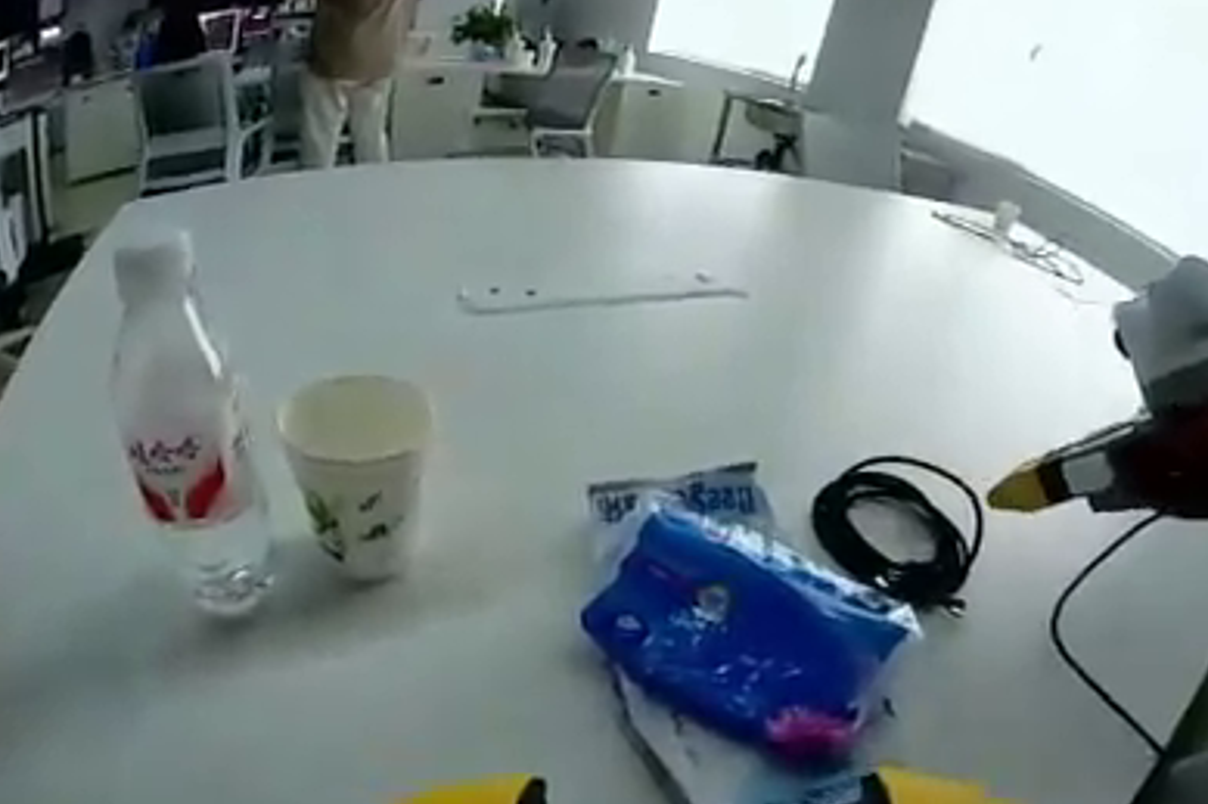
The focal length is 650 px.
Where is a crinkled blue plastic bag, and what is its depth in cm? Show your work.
Location: (725, 622)
Edges: (616, 568), (876, 702)
Size in pixels = √((876 - 616)² + (702 - 568)²) = 292 px
Real size ≈ 13.0 cm
Depth = focal length · real size / size in pixels = 650 · 13.0 / 292 = 28.9 cm
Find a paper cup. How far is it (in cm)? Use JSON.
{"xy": [352, 429], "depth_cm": 28.4}
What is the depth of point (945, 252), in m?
1.134
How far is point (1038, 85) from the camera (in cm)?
213.7
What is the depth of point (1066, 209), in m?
2.206
